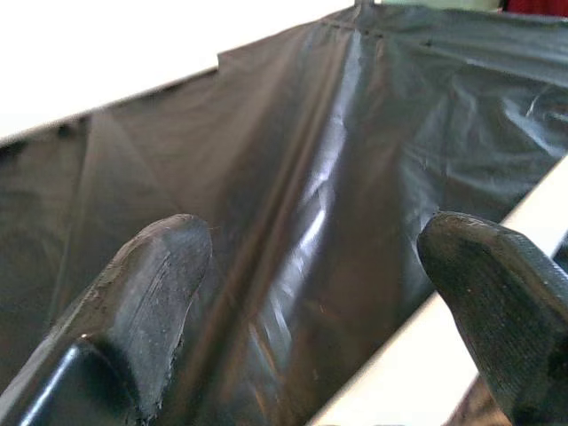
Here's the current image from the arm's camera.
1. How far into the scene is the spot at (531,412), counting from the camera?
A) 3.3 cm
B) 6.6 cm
B)
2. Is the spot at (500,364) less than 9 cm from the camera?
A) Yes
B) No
A)
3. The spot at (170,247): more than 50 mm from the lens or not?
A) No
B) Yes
B)
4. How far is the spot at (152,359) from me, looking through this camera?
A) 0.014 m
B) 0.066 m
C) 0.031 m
B)
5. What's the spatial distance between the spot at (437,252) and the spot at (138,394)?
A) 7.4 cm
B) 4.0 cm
A)
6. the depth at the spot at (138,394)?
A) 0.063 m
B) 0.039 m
A)
